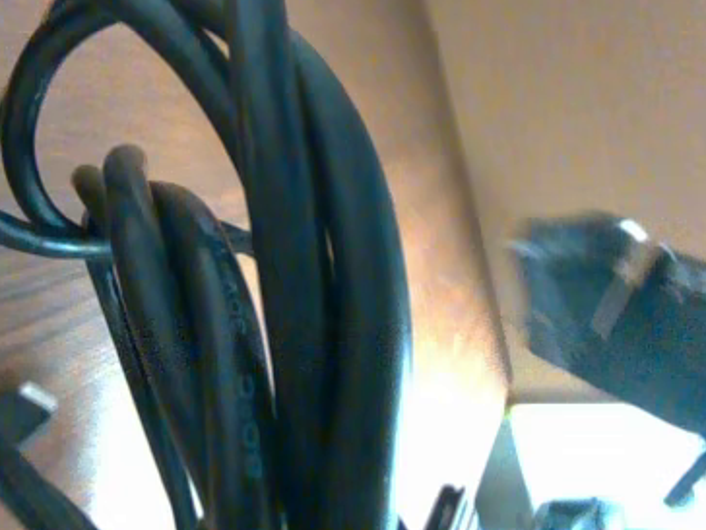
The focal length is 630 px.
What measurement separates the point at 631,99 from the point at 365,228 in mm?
827

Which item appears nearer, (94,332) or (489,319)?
(94,332)

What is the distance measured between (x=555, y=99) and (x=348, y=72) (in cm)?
38.3

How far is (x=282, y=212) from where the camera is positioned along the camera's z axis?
2.69 inches

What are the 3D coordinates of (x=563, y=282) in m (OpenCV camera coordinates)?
(0.077, 0.006, 0.236)

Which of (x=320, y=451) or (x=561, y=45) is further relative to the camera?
(x=561, y=45)

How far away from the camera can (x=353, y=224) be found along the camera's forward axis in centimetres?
7.0

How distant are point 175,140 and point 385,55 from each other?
36.9cm

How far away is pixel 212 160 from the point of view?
0.361 m

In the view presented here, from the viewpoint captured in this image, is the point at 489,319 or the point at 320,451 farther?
the point at 489,319

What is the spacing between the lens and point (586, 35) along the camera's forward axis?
0.793m

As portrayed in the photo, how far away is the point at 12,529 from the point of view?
0.731 ft

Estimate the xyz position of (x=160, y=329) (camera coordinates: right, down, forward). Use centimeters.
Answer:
(-2.4, 0.8, 7.5)

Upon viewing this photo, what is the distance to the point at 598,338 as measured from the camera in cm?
25.1

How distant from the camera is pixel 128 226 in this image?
82 mm

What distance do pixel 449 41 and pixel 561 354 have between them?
2.274 feet

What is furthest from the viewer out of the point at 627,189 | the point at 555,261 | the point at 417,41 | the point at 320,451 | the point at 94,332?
the point at 627,189

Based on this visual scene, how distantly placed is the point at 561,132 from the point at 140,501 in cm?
72.5

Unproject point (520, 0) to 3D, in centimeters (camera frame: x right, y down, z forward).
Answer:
(21.3, -33.6, 80.9)

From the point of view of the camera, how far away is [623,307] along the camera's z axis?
0.820 ft

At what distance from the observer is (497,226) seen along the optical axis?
35.63 inches

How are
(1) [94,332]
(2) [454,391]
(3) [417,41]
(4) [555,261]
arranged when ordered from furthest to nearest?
1. (3) [417,41]
2. (2) [454,391]
3. (1) [94,332]
4. (4) [555,261]

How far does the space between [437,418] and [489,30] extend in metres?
0.510
